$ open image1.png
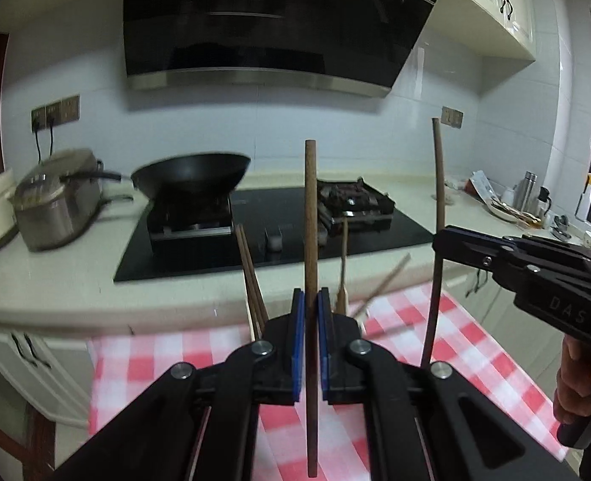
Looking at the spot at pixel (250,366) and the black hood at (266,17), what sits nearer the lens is the spot at pixel (250,366).
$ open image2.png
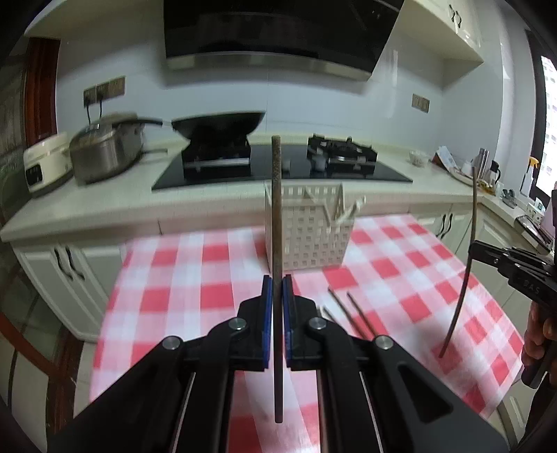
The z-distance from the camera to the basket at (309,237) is 35.1 cm.
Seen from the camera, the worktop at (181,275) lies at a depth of 37.1 cm.
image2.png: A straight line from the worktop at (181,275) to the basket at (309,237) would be 24.5 cm long.
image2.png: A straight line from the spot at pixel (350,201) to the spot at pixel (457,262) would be 34.9 cm long.
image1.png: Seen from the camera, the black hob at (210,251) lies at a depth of 53.8 cm.
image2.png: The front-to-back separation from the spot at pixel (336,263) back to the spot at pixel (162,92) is 30.7 cm.
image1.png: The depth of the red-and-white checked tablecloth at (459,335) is 46.7 cm.
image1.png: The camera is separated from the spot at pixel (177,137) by 78.7 cm.
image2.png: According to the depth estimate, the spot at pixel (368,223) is 55.8 cm from the camera.
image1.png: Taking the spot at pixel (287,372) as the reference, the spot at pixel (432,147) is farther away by 104.5 cm.
